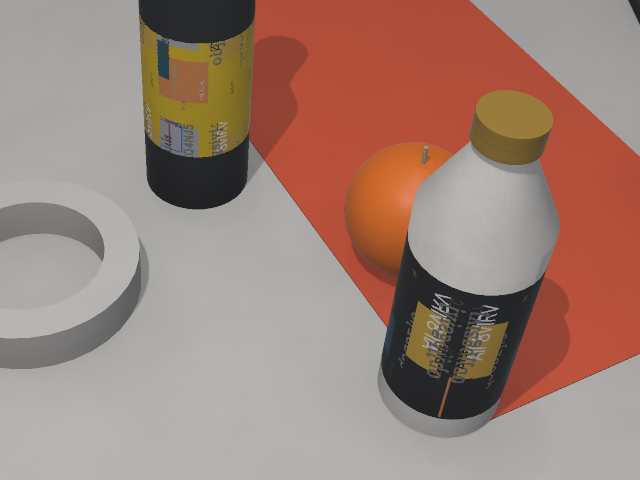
**How far away from the viewer does the point at (289,117) sit?
1. 33.9 cm
2. 17.4 cm
3. 65.8 cm
4. 9.0 cm**
3.

**Which one is more in the foreground, the bottle seen at (471,271) or the point at (71,338)?
1. the bottle seen at (471,271)
2. the point at (71,338)**
1.

**What depth would a depth sensor at the camera report for the point at (203,151)?
1. 56.2 cm
2. 293.0 cm
3. 169.0 cm
4. 97.4 cm**
1.

**Give me the difference in range between the point at (387,137) and the point at (454,269), the first being farther.
1. 60.3 cm
2. 14.7 cm
3. 23.6 cm
4. 37.7 cm**
3.

**Distance, the point at (484,375) to the bottle seen at (471,271)?
1. 10.3 cm
2. 7.1 cm**
2.

**Which is at less depth: the point at (265,62) or the point at (484,375)?
1. the point at (484,375)
2. the point at (265,62)**
1.

